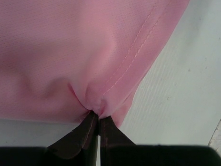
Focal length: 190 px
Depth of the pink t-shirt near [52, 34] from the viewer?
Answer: Approx. 0.120 m.
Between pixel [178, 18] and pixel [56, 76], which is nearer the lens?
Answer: Pixel [56, 76].
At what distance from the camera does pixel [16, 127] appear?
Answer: Approx. 0.122 m.
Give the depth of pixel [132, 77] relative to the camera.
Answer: Approx. 0.152 m.
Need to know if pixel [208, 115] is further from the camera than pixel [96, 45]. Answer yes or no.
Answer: Yes.
